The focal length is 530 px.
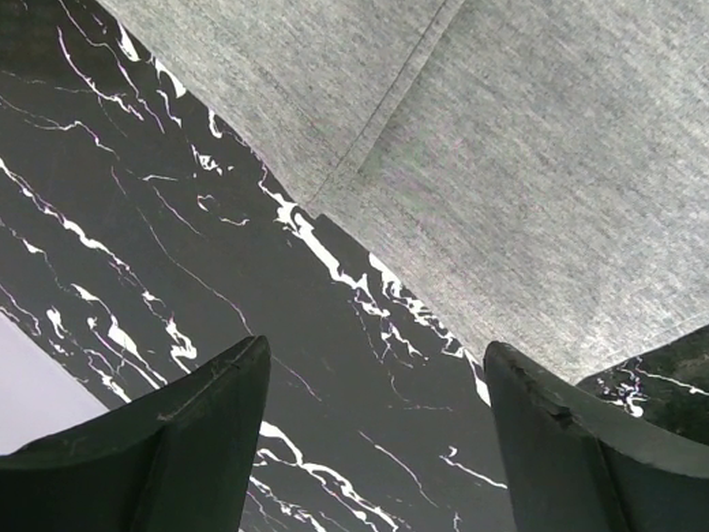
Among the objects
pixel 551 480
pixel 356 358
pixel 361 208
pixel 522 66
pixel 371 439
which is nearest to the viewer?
pixel 551 480

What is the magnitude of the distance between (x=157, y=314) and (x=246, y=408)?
0.15 metres

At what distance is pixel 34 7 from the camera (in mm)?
194

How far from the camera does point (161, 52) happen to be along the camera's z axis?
18.0cm

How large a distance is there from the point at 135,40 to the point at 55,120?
62 millimetres

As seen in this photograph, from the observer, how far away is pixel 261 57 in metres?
0.17

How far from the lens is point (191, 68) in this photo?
179mm

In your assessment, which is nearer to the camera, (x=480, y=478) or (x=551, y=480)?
(x=551, y=480)

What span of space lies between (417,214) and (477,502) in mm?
143

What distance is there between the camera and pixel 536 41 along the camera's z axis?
131 millimetres

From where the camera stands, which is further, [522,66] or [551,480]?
[522,66]

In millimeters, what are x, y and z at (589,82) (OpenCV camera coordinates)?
(59, -46, 131)

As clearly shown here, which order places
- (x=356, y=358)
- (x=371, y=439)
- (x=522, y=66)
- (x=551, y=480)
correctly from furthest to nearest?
1. (x=371, y=439)
2. (x=356, y=358)
3. (x=522, y=66)
4. (x=551, y=480)

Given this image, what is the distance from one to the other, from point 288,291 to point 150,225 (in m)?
0.07

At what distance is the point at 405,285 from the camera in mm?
187

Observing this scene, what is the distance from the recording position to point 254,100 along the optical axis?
17.4 cm

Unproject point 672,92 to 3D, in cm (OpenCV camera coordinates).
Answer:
(7.7, -4.2, 12.4)

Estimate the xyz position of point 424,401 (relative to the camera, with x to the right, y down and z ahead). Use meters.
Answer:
(0.029, 0.055, 0.214)

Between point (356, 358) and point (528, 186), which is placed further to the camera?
point (356, 358)

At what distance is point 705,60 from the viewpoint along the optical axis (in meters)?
0.12

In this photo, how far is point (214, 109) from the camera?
183 mm

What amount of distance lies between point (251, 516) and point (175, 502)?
0.907ft

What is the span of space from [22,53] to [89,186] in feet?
0.17
